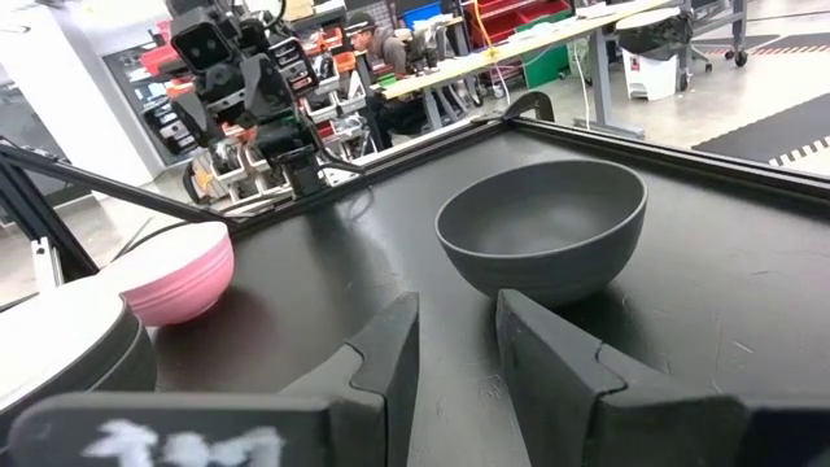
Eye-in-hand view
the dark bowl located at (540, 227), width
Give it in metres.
0.126 meters
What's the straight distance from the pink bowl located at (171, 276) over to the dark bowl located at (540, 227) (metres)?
0.358 meters
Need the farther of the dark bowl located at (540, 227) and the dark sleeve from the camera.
the dark sleeve
